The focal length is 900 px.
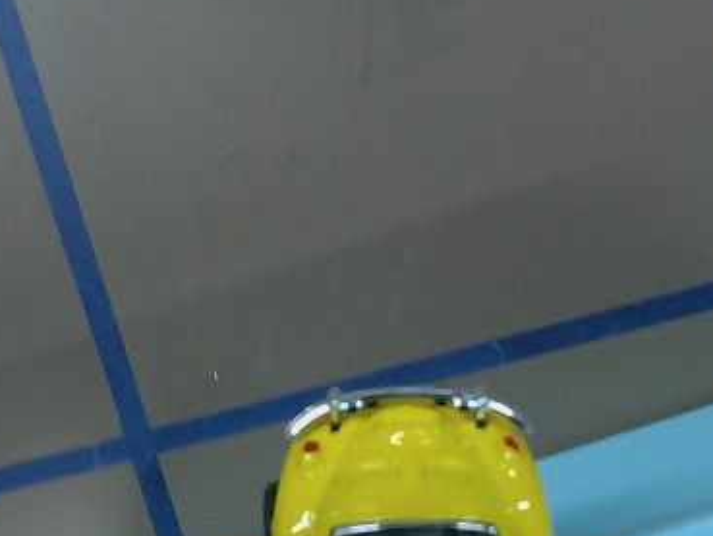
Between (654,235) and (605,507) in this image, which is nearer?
(605,507)

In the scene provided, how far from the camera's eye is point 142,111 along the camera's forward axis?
320 millimetres

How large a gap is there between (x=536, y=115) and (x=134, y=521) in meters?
0.211

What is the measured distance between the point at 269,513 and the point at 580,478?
16.0 cm

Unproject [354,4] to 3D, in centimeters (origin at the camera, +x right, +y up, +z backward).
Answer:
(-0.1, 8.9, -31.5)

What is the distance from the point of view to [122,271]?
32.6 centimetres

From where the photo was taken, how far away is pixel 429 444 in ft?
0.489

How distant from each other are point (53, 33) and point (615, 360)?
23.0 centimetres

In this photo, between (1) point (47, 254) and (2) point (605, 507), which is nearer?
(2) point (605, 507)

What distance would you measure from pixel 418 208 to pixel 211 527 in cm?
14.3

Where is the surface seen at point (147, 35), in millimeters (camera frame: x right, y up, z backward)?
(-72, 80, -317)

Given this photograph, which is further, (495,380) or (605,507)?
(495,380)

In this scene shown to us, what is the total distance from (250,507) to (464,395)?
19.7 cm

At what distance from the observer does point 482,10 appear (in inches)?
12.42

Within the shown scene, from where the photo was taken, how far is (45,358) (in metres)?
0.330

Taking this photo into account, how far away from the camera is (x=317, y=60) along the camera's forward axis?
1.041 feet

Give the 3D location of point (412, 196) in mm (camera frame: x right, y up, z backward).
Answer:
(20, 25, -322)

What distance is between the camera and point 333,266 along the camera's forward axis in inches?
12.80

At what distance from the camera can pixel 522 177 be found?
321 millimetres

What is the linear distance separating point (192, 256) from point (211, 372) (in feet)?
0.142

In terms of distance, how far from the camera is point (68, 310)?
0.327 meters
